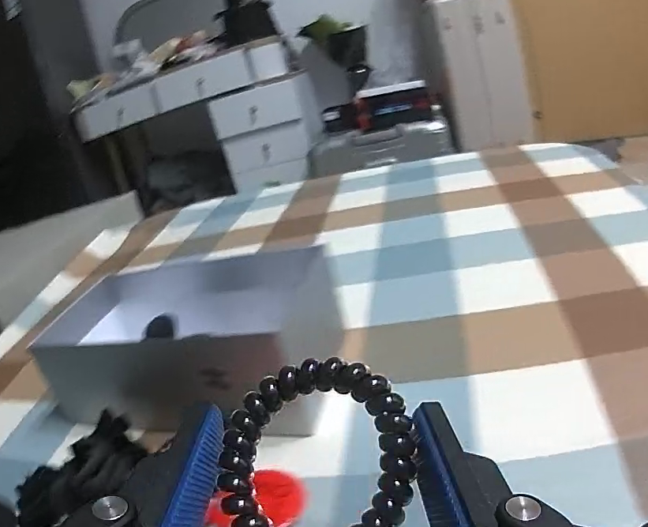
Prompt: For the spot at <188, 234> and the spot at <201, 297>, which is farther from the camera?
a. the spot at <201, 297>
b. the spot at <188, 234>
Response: b

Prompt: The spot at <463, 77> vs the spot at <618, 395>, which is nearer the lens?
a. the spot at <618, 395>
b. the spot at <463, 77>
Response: a

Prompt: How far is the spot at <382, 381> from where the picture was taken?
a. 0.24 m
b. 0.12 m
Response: b

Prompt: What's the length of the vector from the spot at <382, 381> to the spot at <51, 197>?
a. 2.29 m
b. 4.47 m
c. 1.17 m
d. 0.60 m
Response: a

